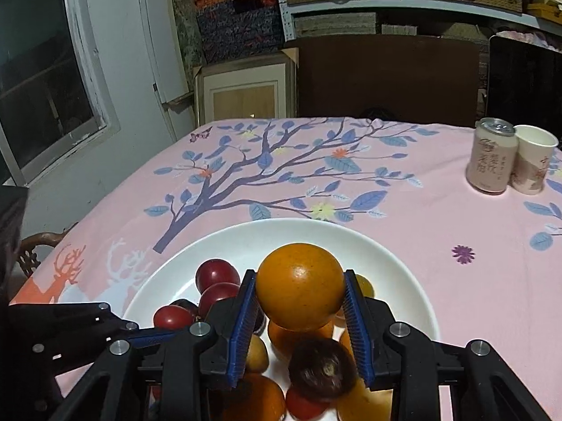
(1) In a frame centered on the orange @ 300,279 with image x pointing right, is the x coordinate of the paper cup positive or negative?
Solution: positive
(2) Counting pixel rows from the top of the image, which of the paper cup or the orange @ 300,279 has the higher row index?
Solution: the orange
(3) Approaching the orange @ 300,279 to sweep it apart from the paper cup: come at it from the left or right, in camera terms?
Solution: right
(4) To keep the part of the white oval plate @ 389,277 in view, which half of the photo should you cover, the left or right?
Solution: left
(5) When rendering a z-buffer whose values increase with distance from the camera, which has the smaller value, the paper cup or the orange @ 300,279?
Solution: the orange
